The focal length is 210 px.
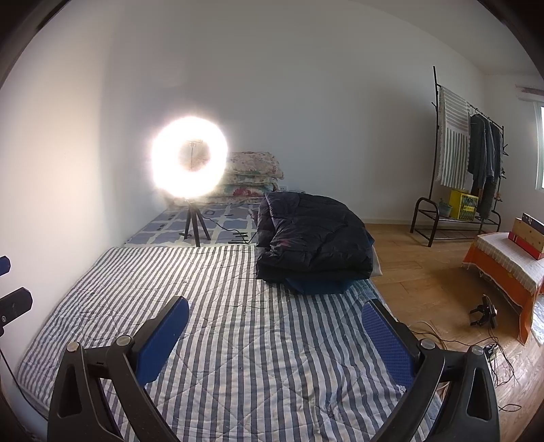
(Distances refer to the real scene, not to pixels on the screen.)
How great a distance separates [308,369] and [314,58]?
6.179 ft

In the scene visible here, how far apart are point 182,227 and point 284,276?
1.966 ft

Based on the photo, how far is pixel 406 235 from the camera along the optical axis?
59.76 inches

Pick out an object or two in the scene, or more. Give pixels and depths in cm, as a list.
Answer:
- folded dark jacket (313,238): 44.8 cm

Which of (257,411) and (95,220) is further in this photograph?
(95,220)

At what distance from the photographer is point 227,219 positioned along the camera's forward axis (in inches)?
35.73

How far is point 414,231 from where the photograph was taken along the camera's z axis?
160.6 cm

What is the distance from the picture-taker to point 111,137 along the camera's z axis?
1.939 ft

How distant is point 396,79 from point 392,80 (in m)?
0.048

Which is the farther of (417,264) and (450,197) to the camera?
(450,197)

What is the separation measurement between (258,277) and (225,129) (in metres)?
1.390

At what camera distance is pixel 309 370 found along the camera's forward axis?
291mm

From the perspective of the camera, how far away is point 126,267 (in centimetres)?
54.4

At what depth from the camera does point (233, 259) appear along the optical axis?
0.607 m

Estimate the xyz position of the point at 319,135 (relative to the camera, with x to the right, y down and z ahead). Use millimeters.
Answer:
(352, -784, 1499)

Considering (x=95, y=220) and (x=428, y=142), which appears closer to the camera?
(x=95, y=220)

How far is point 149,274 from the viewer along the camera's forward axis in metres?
0.526

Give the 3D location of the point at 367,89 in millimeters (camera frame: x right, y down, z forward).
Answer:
(779, -1218, 1306)
